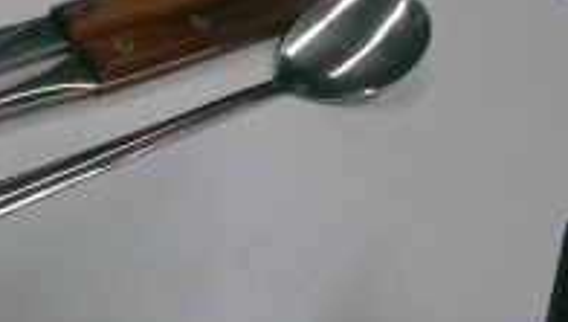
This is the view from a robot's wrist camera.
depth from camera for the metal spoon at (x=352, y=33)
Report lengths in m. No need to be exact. That's 0.20 metres.
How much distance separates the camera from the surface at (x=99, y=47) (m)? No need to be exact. About 0.17 metres from the camera.
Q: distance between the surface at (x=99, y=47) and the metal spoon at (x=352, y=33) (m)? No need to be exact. It comes to 0.08 metres.
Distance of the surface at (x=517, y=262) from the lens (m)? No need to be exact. Somewhere near 0.18 metres.
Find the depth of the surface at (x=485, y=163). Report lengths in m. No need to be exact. The surface at (x=485, y=163) sits about 0.20 metres away.
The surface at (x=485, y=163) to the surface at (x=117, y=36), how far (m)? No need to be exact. 0.12 metres
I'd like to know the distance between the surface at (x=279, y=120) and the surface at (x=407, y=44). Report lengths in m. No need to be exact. That's roughly 0.05 metres.
